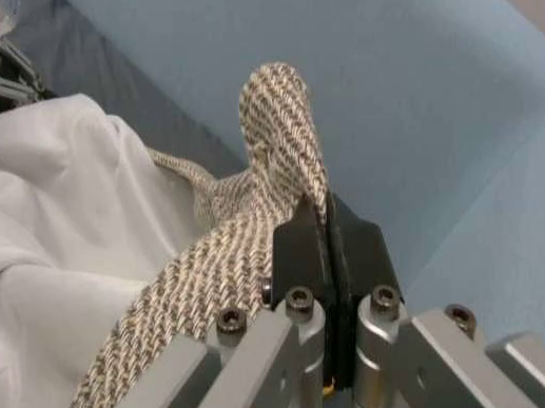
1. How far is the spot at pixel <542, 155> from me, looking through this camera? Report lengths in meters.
About 0.412m
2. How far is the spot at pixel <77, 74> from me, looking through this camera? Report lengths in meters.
About 0.623m
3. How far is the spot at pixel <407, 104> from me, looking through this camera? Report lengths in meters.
About 0.510m
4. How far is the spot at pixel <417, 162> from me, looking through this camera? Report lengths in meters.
About 0.527m
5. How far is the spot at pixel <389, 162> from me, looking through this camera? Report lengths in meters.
About 0.548m
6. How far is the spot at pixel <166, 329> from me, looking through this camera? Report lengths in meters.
About 0.121m
